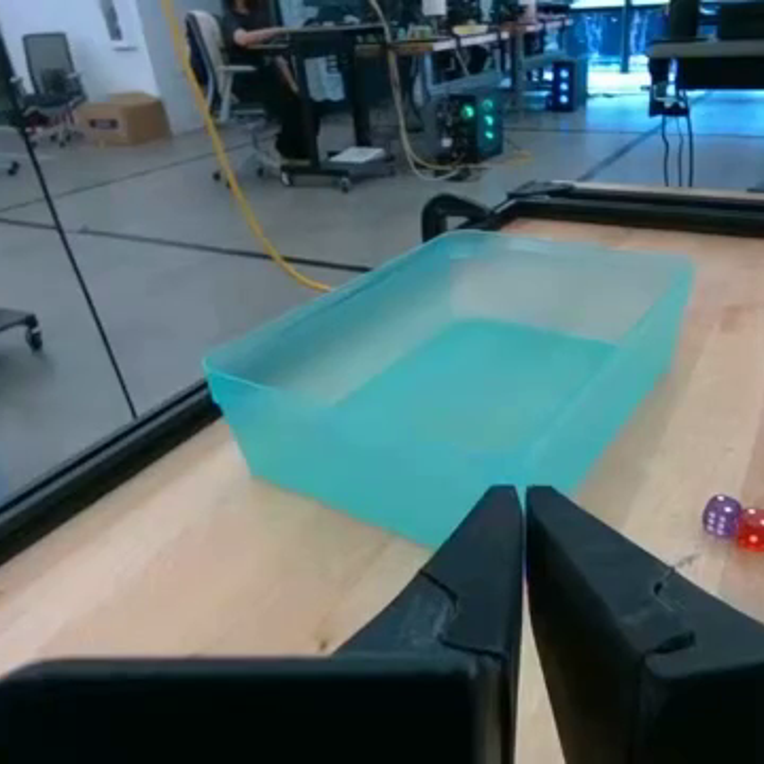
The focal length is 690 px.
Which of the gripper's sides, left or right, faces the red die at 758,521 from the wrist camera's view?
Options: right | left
right

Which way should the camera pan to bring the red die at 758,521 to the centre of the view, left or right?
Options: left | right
right

